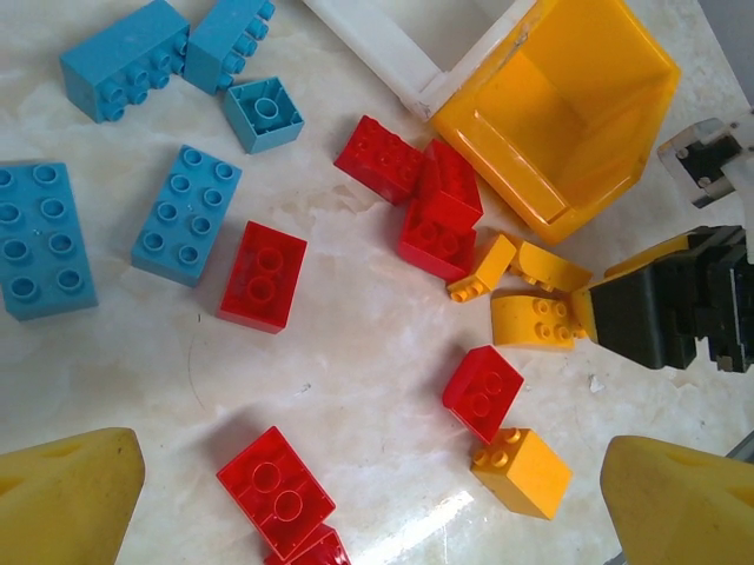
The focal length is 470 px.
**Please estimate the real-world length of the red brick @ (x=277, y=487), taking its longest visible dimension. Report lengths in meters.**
0.047 m

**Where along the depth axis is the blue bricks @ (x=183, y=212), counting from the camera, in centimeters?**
22.3 cm

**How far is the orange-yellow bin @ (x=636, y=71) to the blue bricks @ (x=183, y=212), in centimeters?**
35.8 cm

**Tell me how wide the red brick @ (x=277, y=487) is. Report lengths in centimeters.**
3.2 cm

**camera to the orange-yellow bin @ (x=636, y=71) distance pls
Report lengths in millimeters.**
362 mm

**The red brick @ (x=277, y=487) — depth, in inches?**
8.1 in

